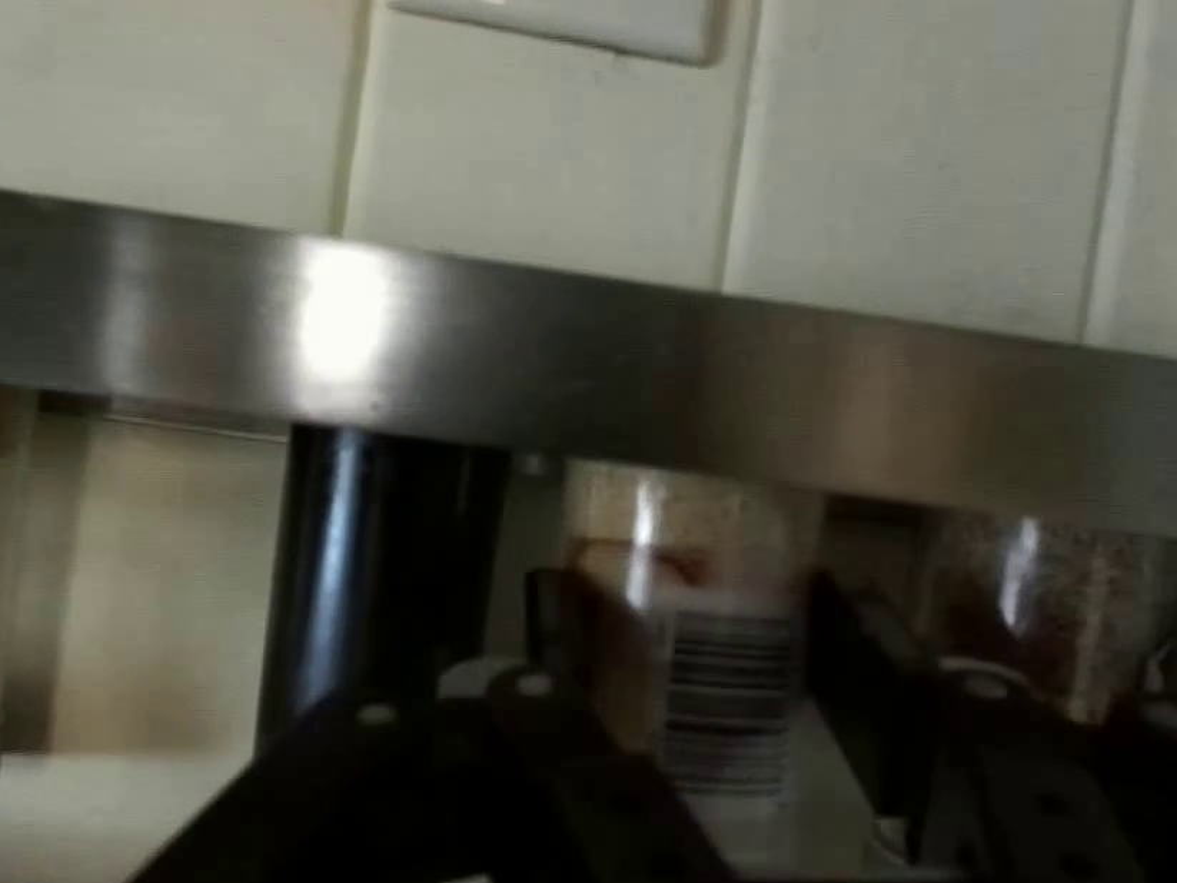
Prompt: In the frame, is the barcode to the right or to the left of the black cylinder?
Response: Right

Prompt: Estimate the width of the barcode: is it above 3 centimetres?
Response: No

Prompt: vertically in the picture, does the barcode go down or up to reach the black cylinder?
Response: Up

